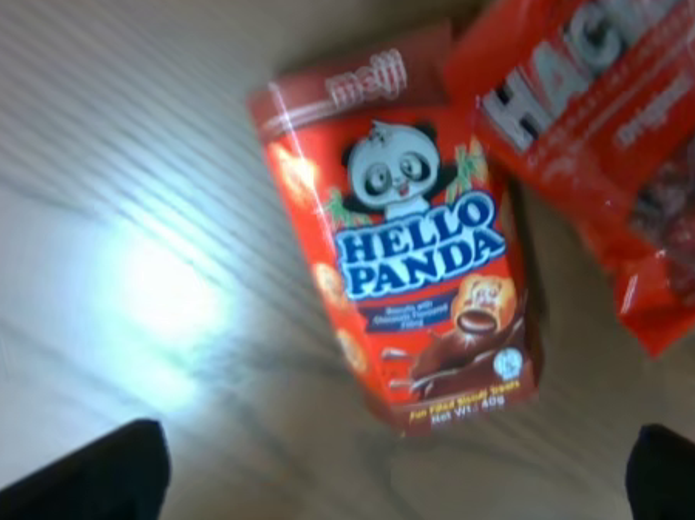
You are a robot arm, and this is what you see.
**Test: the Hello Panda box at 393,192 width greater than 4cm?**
yes

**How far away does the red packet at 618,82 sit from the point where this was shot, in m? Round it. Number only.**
0.16

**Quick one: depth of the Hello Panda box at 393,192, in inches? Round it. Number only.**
6

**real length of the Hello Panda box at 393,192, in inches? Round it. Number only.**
5

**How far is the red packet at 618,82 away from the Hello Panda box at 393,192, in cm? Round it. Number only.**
8

